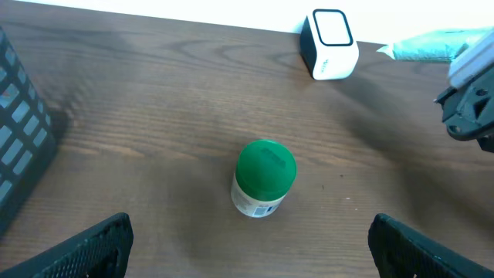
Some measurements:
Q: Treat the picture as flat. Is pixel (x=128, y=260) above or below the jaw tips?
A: In the picture, pixel (x=128, y=260) is below the jaw tips.
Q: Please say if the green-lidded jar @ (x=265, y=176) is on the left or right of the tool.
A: That's right.
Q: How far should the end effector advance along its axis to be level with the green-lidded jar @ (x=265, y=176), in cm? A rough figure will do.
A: Estimated 15 cm.
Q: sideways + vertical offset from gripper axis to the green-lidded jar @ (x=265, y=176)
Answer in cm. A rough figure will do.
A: Move 2 cm right and 8 cm down.
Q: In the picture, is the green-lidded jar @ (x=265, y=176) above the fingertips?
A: Yes.
